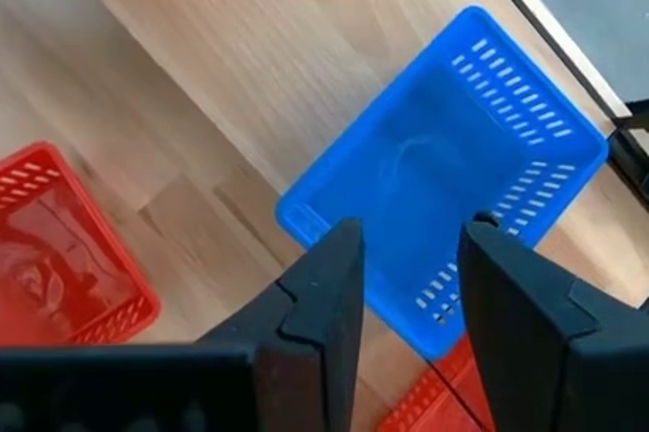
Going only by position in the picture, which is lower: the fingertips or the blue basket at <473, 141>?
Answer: the fingertips
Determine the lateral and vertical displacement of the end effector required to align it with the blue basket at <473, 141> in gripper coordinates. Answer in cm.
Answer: right 5.8 cm, down 5.4 cm
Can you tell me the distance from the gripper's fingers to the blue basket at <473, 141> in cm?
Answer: 23.0 cm
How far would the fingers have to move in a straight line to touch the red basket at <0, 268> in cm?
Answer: 30.6 cm
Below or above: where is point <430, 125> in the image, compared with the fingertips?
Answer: above
